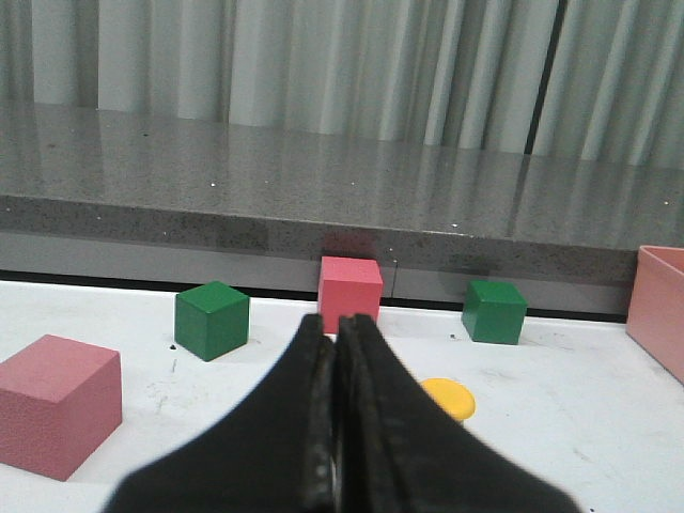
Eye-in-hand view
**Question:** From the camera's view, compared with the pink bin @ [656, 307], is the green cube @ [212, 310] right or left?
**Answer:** Left.

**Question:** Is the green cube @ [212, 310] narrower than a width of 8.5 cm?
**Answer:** Yep.

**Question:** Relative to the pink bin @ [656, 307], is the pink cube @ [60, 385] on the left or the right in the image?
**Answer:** Left.

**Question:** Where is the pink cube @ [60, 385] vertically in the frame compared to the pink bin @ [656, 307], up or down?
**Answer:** Down.

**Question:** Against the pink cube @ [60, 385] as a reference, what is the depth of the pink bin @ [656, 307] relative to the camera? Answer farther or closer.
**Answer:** Farther.

